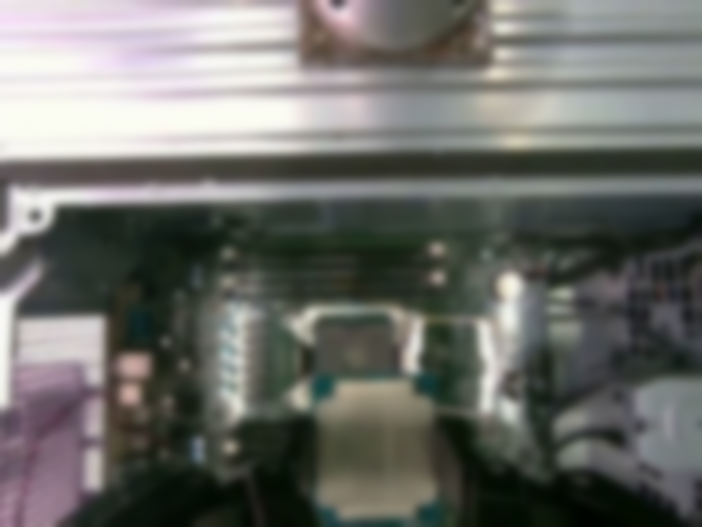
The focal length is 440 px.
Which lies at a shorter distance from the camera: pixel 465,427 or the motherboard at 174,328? Pixel 465,427 and the motherboard at 174,328 differ in depth, and the closer of them is pixel 465,427.
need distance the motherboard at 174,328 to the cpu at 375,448 The direct distance between the motherboard at 174,328 and the cpu at 375,448 works out to 8.6 inches.
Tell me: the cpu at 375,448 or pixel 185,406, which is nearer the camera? The nearer to the camera, of the cpu at 375,448 and pixel 185,406, is the cpu at 375,448.
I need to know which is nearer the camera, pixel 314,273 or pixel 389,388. Between pixel 314,273 and pixel 389,388, the one that comes first in depth is pixel 389,388.
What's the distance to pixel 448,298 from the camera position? In camera coordinates, pixel 448,298 has a depth of 12.6 inches.
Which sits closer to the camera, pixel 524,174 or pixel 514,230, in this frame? Comparing how far pixel 524,174 and pixel 514,230 are from the camera, the nearer is pixel 524,174.
